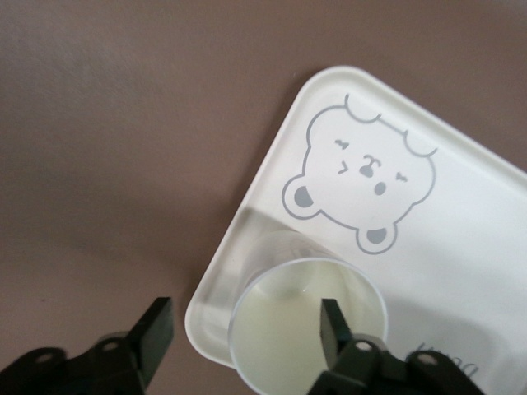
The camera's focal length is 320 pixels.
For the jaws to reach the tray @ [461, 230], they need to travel 15.8 cm to the right, 3.4 cm up and 7.9 cm forward.
